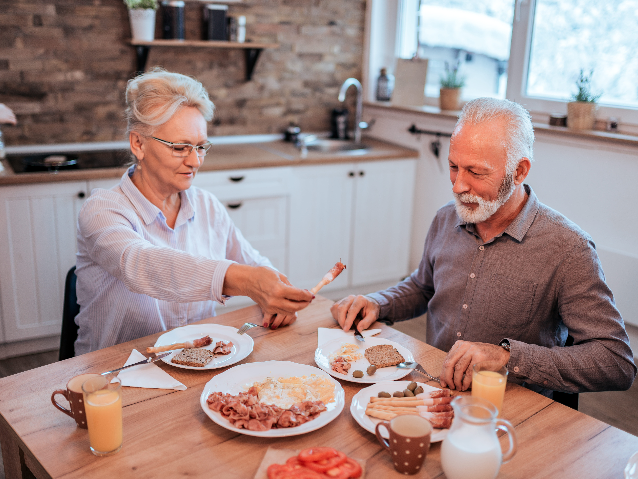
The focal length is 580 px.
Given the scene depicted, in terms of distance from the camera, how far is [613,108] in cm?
293

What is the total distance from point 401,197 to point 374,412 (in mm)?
2837

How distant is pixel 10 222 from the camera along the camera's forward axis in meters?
2.81

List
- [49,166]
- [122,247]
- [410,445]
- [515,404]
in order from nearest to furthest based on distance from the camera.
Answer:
[410,445], [515,404], [122,247], [49,166]

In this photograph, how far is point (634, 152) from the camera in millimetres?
2727

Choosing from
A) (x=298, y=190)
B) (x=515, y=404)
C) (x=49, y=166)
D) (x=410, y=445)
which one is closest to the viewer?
(x=410, y=445)

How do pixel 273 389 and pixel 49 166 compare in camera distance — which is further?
pixel 49 166

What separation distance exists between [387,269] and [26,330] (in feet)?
7.29

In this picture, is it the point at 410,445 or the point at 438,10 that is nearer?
the point at 410,445

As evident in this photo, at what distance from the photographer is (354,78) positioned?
438cm

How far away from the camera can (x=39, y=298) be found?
2948mm

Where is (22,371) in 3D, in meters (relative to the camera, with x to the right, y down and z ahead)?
(-1.32, 0.58, 2.60)

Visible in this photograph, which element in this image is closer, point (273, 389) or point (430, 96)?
point (273, 389)

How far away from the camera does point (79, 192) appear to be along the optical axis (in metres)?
2.92

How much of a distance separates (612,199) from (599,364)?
172cm

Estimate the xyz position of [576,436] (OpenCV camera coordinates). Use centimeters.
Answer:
(53, 40, 118)

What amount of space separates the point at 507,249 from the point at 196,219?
1.00 metres

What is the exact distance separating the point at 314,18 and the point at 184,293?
10.3 ft

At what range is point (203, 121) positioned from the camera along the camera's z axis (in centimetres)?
188

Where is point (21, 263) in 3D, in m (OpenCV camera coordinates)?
(-1.46, 0.12, 2.88)

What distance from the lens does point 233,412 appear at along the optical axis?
3.90 ft

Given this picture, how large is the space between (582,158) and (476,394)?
7.10 ft

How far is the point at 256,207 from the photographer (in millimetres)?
3387
